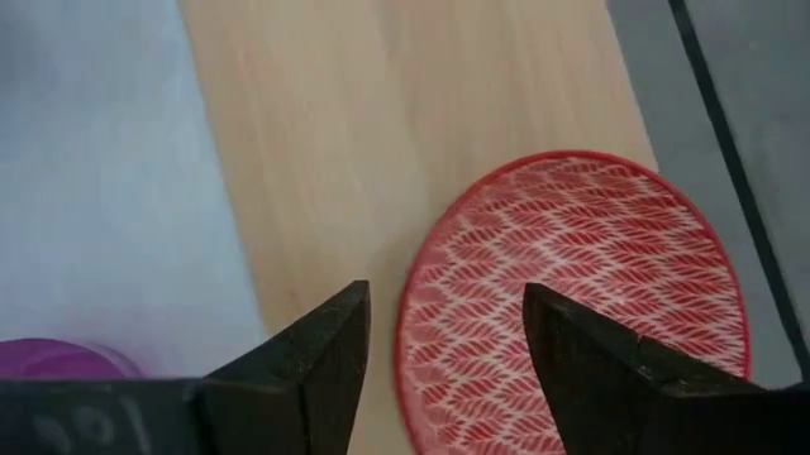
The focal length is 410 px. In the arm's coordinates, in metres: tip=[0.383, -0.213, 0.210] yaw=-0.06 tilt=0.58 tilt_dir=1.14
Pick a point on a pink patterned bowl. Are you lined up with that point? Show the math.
Pink patterned bowl: pixel (572, 221)
Going straight down, the gripper lands at: (407, 300)
Error right in the image ~ 0.073 m
Error up in the image ~ 0.033 m
Image right, in the arm's axes = (cos(yaw), sin(yaw)) = (cos(-0.06), sin(-0.06)) = (0.998, -0.060)
Image up, in the arm's axes = (-sin(yaw), cos(yaw)) = (0.060, 0.998)
Move = error right * image right + error up * image up = 0.073 * (0.998, -0.060) + 0.033 * (0.060, 0.998) = (0.075, 0.029) m
New position = tip + move = (0.383, -0.213) + (0.075, 0.029) = (0.458, -0.184) m
Length of the move = sqrt(0.075**2 + 0.029**2) = 0.080 m
Lined up (within 0.02 m)? 0.080 >= 0.02, so no
